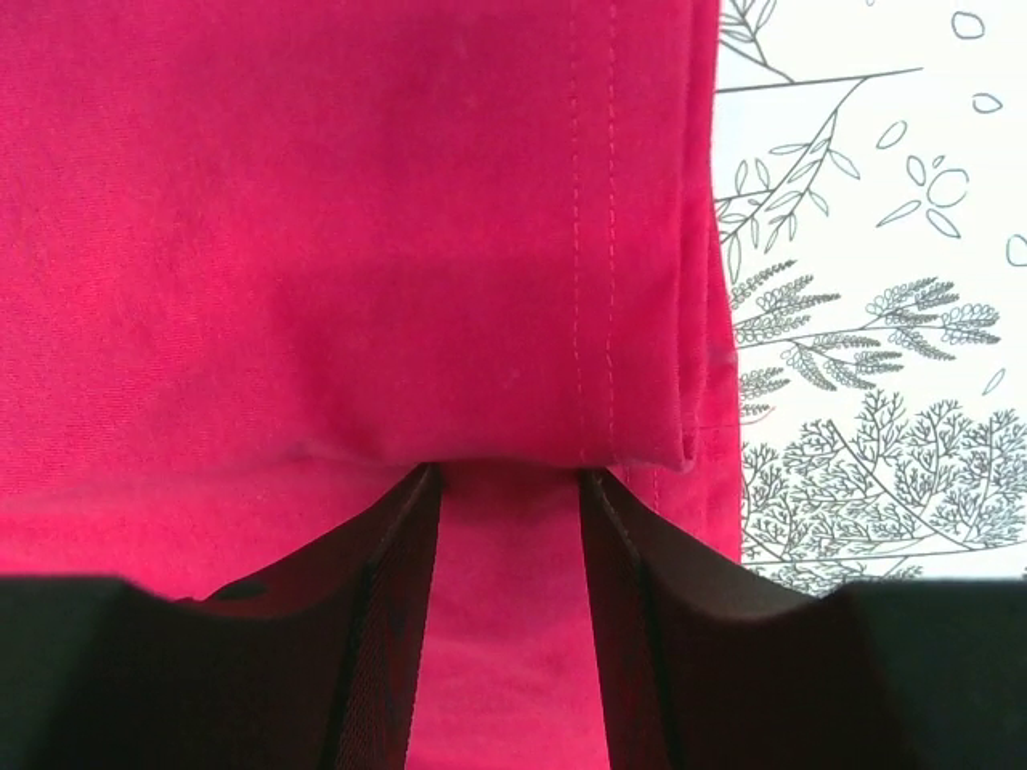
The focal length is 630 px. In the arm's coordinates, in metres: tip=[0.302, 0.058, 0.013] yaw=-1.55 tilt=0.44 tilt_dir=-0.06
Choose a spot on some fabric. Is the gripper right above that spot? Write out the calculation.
Fabric: pixel (329, 244)
Spot straight below the gripper: (507, 468)
Gap right in the image ~ -0.036 m
Gap up in the image ~ 0.054 m
Image right, in the arm's axes = (cos(yaw), sin(yaw)) = (cos(-1.55), sin(-1.55)) = (0.021, -1.000)
Image up, in the arm's axes = (-sin(yaw), cos(yaw)) = (1.000, 0.021)
Move = gap right * image right + gap up * image up = -0.036 * (0.021, -1.000) + 0.054 * (1.000, 0.021) = (0.053, 0.037) m
New position = tip + move = (0.302, 0.058) + (0.053, 0.037) = (0.355, 0.095) m
Length of the move = sqrt(0.053**2 + 0.037**2) = 0.065 m
Lined up (within 0.02 m)? 0.065 >= 0.02, so no
